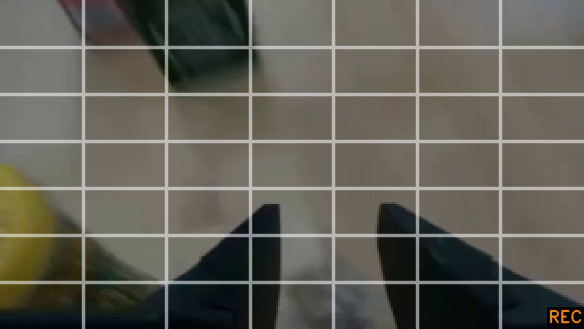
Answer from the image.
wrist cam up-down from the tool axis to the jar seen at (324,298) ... 8 centimeters down
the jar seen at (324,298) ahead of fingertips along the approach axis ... 7 centimeters
